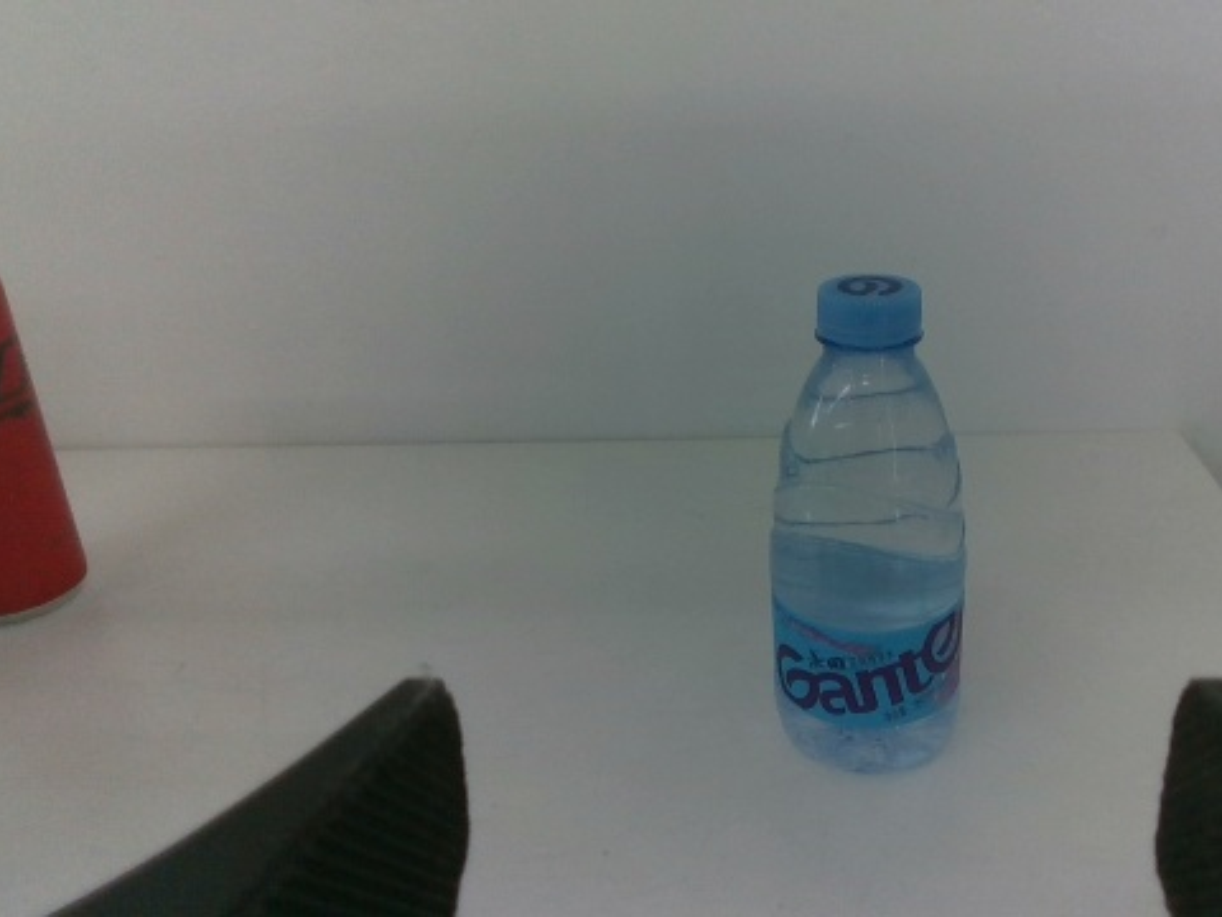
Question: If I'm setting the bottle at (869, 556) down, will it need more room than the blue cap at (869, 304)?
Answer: yes

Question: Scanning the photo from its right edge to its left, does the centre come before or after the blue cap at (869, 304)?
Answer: after

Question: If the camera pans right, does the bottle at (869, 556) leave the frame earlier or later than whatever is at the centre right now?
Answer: later

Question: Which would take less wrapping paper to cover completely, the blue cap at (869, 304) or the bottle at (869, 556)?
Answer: the blue cap

